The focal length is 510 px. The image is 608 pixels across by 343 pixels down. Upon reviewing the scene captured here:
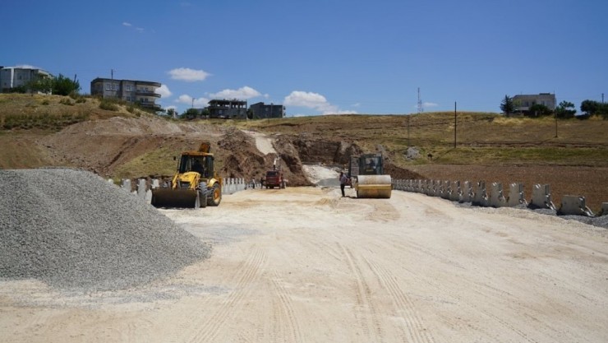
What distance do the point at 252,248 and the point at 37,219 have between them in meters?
4.93

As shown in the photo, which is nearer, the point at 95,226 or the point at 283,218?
the point at 95,226

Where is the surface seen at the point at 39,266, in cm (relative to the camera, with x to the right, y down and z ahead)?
(-410, 147, 790)

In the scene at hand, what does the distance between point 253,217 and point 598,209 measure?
46.4 ft

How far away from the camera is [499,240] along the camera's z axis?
13492mm

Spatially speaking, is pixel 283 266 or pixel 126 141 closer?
pixel 283 266

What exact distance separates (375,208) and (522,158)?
46672mm

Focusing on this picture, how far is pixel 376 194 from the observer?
104 feet

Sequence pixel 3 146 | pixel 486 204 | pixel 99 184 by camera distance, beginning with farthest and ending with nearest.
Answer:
pixel 3 146 → pixel 486 204 → pixel 99 184

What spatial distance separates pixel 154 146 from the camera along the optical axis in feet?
172

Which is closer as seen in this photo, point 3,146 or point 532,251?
point 532,251

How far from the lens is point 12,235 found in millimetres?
8156

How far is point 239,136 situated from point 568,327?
204 ft

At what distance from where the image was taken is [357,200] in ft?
99.6

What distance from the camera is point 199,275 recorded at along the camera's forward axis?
8977mm

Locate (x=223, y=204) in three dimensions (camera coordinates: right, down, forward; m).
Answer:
(-4.31, 1.75, 27.23)

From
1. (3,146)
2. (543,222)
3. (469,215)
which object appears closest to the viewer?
(543,222)

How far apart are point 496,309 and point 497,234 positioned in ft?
26.3

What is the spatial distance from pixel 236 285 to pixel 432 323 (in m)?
3.31

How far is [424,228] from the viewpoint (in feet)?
54.3

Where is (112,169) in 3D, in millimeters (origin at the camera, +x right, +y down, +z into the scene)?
(-17175, -222, 45969)

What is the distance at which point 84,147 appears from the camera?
52.2 m

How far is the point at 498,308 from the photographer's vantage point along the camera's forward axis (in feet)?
23.3
